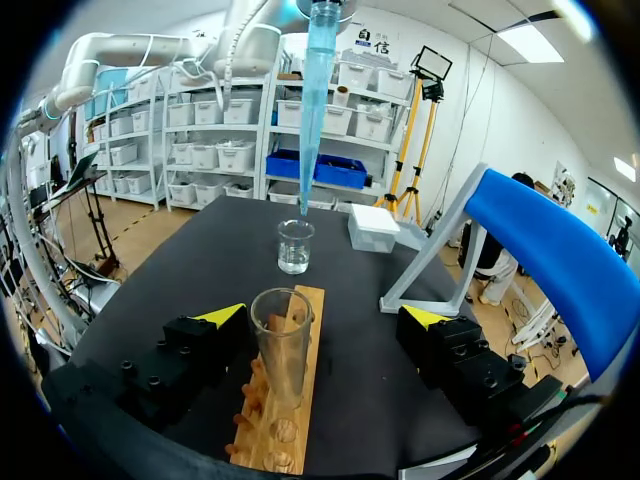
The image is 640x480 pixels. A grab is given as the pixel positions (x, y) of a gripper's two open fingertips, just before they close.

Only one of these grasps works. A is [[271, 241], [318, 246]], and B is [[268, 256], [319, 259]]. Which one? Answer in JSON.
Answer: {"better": "A", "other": "slips"}

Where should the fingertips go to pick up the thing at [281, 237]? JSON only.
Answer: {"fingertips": [[271, 241], [317, 245]]}

